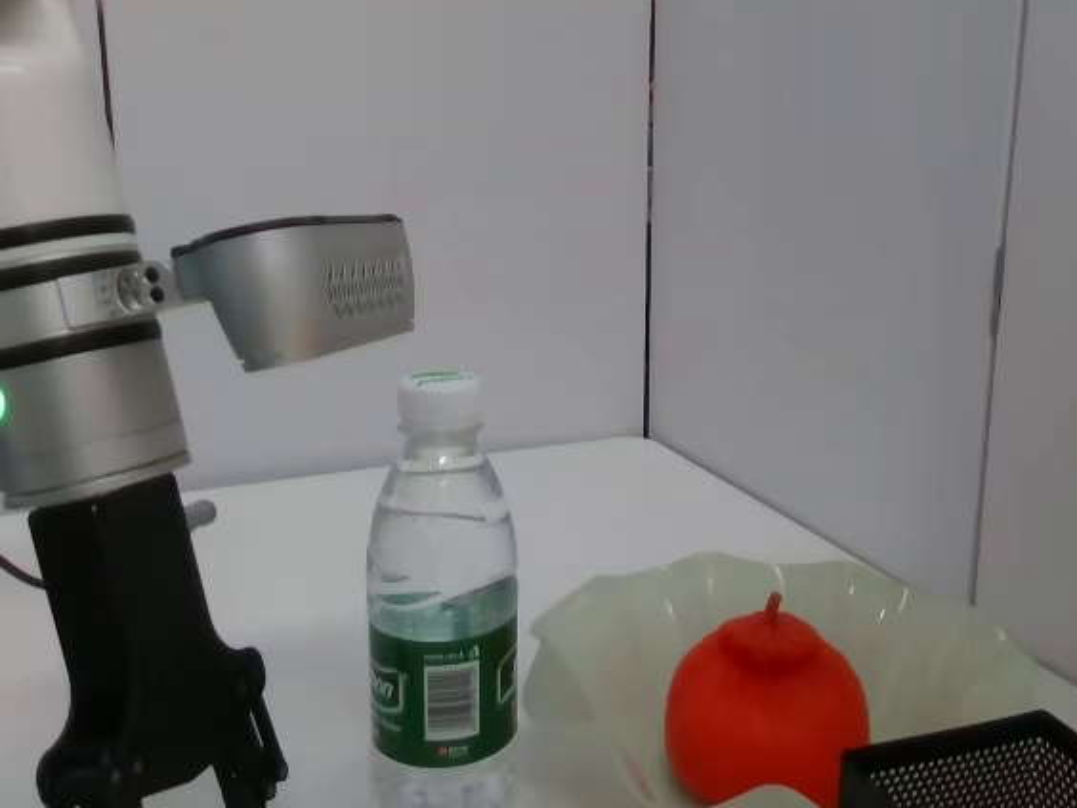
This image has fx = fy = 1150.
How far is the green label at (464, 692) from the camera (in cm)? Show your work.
Actual size ~ 5.6 cm
Edges: (371, 696), (516, 691)
Apparent size = sqrt((516 - 371)**2 + (696 - 691)**2) = 145 px
Depth = focal length * actual size / apparent size = 1150 * 5.6 / 145 = 44.4 cm
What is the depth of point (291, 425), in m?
0.869
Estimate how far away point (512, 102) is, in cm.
87.9
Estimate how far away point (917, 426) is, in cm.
67.6
